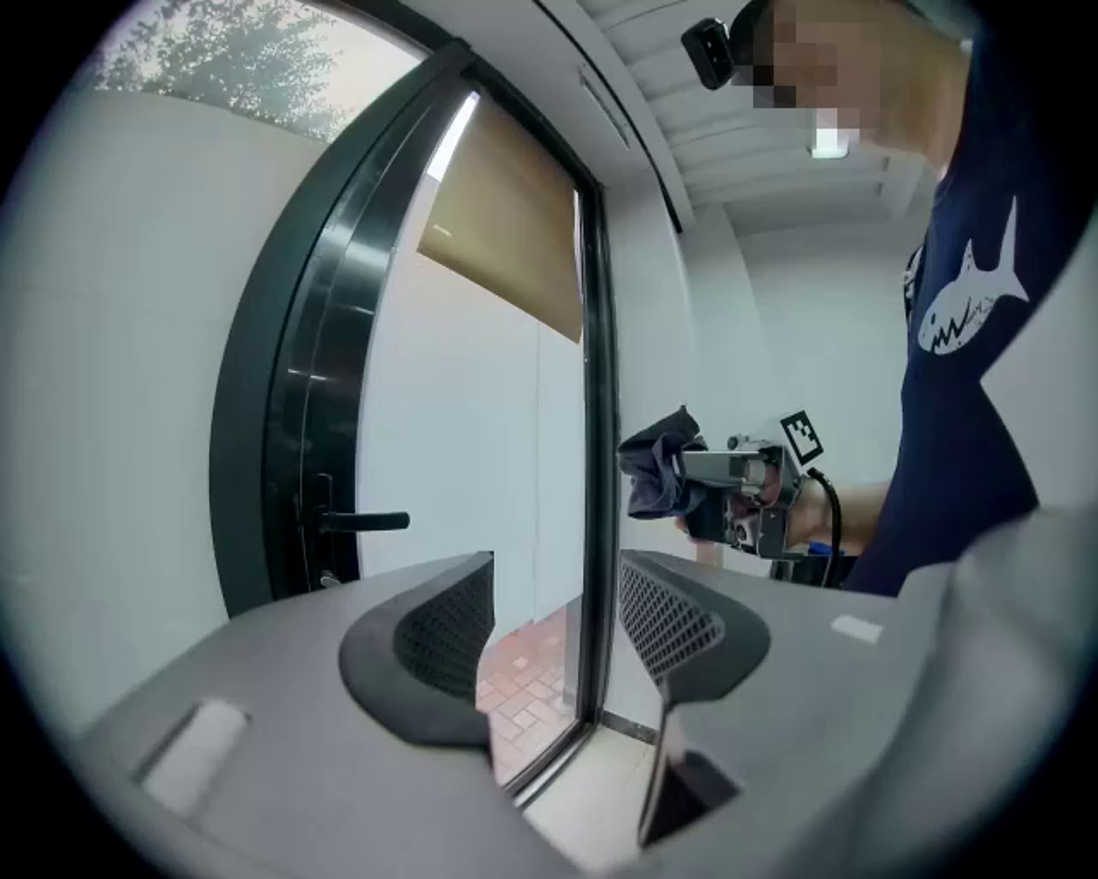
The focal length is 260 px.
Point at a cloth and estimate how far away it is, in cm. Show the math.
Position in the image: (645, 455)
Edge pixels: (656, 423), (674, 516)
Size in pixels = √((674 - 656)² + (516 - 423)²) = 95 px
Real size ≈ 8.7 cm
Distance = focal length × real size / size in pixels = 260 × 8.7 / 95 = 23.8 cm
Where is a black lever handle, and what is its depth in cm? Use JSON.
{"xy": [345, 522], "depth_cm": 26.7}
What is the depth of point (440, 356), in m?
0.451
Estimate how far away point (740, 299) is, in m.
1.076
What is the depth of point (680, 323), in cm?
84.2
